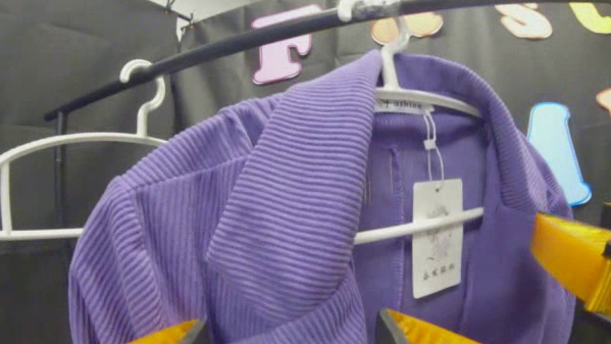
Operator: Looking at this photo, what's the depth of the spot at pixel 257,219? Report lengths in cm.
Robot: 14.2cm
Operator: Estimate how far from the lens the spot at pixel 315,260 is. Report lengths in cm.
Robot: 13.6cm
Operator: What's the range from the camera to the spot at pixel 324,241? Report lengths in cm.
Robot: 13.9cm
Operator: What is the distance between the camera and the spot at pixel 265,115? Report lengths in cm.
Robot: 17.2cm
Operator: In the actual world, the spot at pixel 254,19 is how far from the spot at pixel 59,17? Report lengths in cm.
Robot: 75.7cm
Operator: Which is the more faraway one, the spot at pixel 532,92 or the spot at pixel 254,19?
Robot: the spot at pixel 254,19
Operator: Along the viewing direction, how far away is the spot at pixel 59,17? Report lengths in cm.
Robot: 77.8cm
